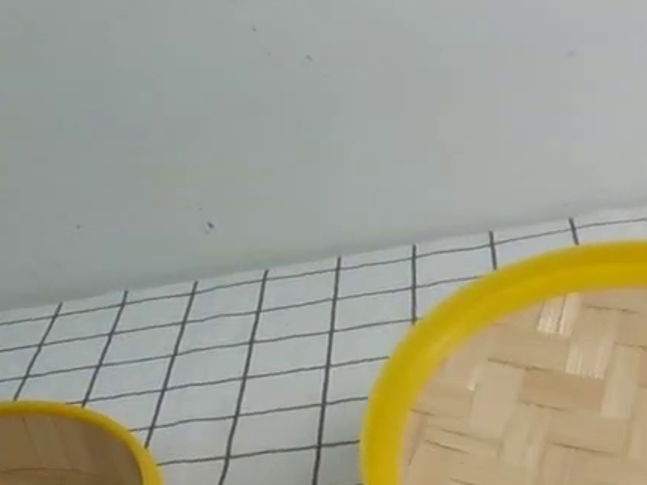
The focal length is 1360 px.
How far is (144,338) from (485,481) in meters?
0.331

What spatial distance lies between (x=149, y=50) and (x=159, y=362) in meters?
0.182

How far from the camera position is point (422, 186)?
0.830 meters

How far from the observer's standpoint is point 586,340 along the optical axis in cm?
59.1

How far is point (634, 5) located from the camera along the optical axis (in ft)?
2.520

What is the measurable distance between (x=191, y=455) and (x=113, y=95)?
9.43 inches

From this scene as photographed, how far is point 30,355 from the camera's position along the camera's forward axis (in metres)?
0.833

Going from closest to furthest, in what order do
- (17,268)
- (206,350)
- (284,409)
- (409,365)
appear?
(409,365) < (284,409) < (206,350) < (17,268)

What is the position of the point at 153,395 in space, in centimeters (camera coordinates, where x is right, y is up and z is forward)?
(-9.5, -8.6, 75.6)

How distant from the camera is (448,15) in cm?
77.5

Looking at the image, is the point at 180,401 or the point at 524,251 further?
the point at 524,251

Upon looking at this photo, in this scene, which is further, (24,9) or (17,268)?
(17,268)

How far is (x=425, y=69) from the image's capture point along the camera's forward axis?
0.793m

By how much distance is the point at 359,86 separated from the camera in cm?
80.0

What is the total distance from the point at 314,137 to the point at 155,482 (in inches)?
12.39

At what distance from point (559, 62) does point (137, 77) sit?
24.0cm

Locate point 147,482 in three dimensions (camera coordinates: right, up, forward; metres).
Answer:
(-0.072, -0.099, 0.555)

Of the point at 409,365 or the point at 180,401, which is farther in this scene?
the point at 180,401

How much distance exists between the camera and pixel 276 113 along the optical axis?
812mm

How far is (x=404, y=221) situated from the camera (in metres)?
0.842

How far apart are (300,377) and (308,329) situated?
2.10 inches

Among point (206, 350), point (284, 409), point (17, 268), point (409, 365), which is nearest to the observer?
point (409, 365)

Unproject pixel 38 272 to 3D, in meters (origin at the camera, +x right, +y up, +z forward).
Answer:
(-0.187, -0.019, 0.882)
